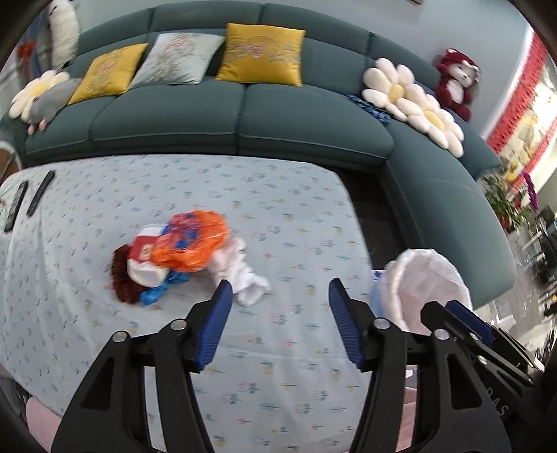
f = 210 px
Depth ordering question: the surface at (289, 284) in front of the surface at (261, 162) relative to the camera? Yes.
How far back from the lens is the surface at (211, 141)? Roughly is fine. 757 millimetres.
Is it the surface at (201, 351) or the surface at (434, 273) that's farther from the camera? The surface at (434, 273).
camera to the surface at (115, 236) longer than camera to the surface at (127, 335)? Yes.
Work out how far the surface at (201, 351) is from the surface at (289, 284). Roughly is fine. 254 millimetres.
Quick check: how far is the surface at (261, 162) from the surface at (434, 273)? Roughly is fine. 468 millimetres.
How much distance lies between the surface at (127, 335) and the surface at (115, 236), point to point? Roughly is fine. 319 millimetres.
